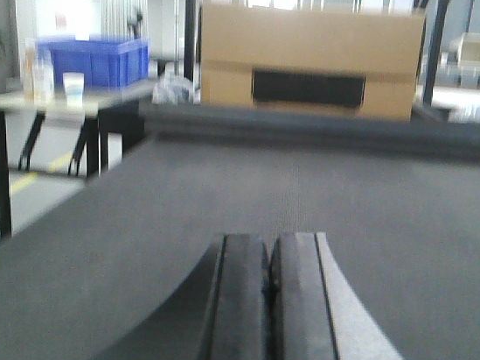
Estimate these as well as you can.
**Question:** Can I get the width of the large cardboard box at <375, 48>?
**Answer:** 20.6 cm or so.

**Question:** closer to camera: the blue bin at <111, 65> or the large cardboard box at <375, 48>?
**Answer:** The large cardboard box is nearer.

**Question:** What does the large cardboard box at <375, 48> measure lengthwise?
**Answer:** Probably 46.3 cm.

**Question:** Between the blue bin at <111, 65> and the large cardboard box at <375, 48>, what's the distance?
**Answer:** About 96.8 cm apart.

